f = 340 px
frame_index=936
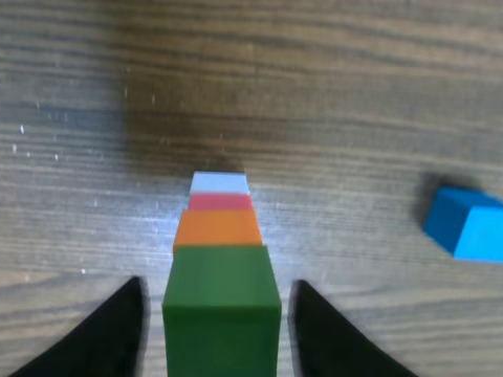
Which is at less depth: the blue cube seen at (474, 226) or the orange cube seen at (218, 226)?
the orange cube
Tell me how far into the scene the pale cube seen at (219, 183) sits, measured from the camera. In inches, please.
6 inches
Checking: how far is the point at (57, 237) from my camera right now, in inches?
7 inches
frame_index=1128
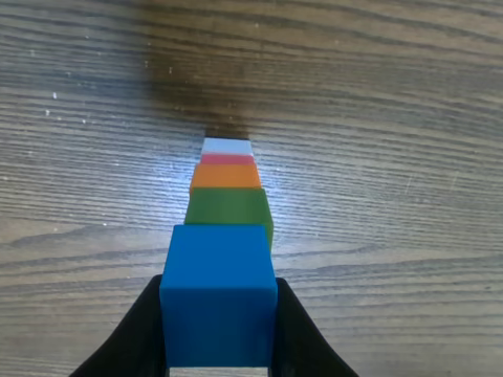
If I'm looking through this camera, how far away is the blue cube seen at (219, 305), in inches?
3 inches
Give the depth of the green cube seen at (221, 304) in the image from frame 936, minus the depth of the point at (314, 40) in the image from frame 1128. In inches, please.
-4 inches
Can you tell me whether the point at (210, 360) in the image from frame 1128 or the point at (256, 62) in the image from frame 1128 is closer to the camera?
the point at (210, 360) in the image from frame 1128
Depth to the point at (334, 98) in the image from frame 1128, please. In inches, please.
7 inches
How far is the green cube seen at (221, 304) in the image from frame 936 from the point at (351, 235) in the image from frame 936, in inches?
5 inches
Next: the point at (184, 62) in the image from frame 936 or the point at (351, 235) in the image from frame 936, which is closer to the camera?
the point at (184, 62) in the image from frame 936
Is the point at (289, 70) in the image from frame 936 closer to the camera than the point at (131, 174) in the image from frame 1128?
yes
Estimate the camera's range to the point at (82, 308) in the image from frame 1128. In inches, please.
9 inches
